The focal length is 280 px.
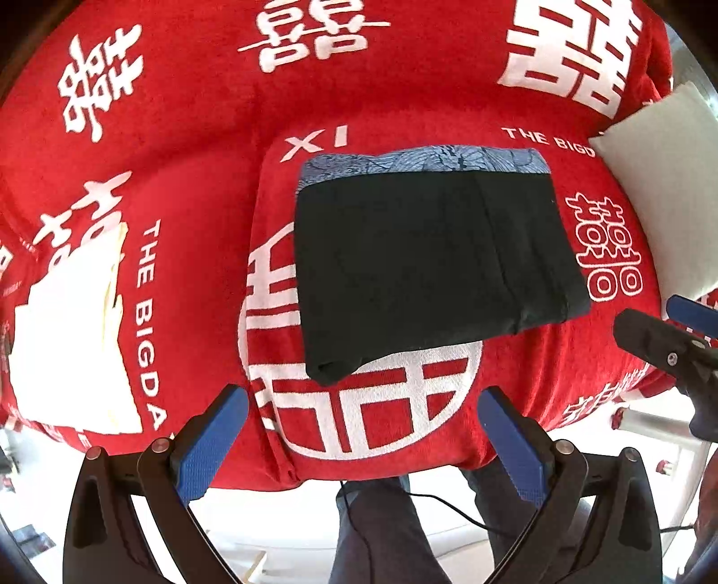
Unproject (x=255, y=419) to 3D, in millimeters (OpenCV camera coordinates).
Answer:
(-127, 134, 291)

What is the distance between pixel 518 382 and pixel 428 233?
199 millimetres

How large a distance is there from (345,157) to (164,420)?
0.383 m

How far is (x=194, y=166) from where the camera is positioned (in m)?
0.348

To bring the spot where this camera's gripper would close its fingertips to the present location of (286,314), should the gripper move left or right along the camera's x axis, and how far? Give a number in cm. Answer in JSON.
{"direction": "left", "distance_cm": 8.5}

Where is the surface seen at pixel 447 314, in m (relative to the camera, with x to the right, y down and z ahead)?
(0.069, 0.006, 0.218)

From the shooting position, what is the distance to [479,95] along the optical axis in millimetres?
317

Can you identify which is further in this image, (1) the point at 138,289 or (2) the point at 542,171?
(1) the point at 138,289

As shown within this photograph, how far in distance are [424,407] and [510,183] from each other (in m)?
0.249

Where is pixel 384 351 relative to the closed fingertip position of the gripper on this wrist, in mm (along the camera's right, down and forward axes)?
(17, 1, 86)

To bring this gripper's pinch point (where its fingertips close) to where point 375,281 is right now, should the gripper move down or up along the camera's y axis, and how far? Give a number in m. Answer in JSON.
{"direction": "up", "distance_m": 0.055}

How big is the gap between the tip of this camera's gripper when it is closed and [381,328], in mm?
91

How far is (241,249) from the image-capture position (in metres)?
0.335

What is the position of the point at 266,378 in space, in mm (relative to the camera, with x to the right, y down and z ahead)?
(-109, 82, 293)

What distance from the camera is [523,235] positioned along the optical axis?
22.9cm

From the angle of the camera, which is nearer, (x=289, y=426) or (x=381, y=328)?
(x=381, y=328)

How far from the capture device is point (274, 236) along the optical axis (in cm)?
33.0

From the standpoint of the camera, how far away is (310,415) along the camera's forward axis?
0.283m

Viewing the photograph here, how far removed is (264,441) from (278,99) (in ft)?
1.494

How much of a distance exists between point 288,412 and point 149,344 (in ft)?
0.688

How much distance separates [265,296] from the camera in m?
0.314

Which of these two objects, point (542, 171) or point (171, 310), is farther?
point (171, 310)

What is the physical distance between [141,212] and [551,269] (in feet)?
1.874

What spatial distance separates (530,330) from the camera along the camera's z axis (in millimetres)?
276

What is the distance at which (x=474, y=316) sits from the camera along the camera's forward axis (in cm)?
21.7
